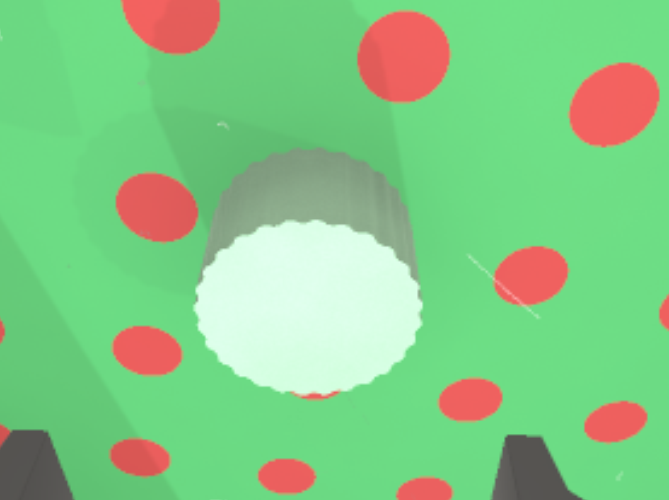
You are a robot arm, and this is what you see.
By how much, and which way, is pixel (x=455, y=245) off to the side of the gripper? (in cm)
Close to 3.8 cm to the right.
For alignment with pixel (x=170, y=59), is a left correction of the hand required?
yes
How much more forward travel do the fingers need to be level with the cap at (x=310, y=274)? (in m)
Estimated 0.053 m.
